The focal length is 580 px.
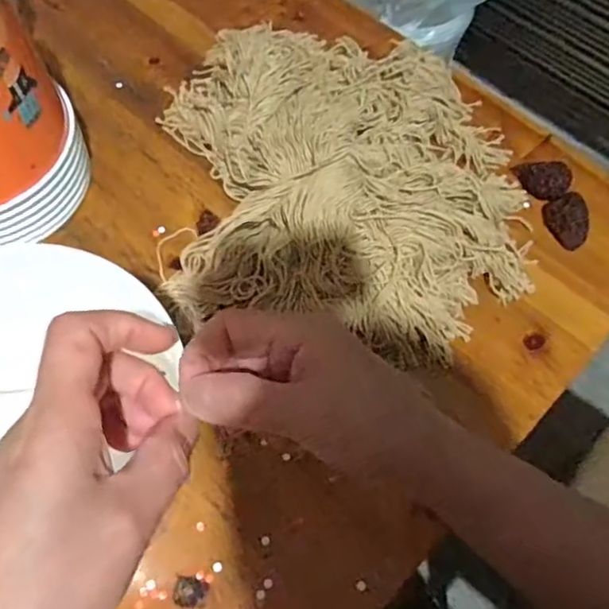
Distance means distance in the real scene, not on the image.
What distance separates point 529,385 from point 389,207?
0.531 feet

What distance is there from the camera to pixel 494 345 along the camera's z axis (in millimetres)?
431

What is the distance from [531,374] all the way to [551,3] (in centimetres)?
131.8

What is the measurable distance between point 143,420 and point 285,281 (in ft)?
0.61

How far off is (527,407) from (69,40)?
1.706ft

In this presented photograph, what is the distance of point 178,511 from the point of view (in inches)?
14.32

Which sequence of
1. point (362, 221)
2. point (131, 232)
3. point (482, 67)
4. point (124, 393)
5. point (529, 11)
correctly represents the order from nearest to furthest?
point (124, 393)
point (362, 221)
point (131, 232)
point (529, 11)
point (482, 67)

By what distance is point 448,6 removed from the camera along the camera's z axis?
111.1 centimetres

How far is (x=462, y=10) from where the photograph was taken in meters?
1.12

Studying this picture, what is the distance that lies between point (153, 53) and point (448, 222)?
0.33 m

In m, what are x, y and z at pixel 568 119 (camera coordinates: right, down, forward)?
(0.698, -0.488, 1.543)

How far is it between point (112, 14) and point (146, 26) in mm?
39

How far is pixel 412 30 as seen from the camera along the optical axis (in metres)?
1.11

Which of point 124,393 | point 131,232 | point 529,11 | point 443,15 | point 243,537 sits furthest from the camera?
point 529,11

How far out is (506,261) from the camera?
17.82 inches

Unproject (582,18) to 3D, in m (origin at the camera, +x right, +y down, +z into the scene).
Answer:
(0.649, -0.667, 1.365)

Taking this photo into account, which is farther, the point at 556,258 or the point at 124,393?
the point at 556,258

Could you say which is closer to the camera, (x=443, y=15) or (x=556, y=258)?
(x=556, y=258)

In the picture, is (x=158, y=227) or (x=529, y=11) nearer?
(x=158, y=227)

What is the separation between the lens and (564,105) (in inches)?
60.58

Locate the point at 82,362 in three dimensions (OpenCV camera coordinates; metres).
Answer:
(-0.079, 0.021, 0.209)

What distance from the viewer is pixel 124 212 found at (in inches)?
18.43

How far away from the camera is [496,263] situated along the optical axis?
1.473 ft
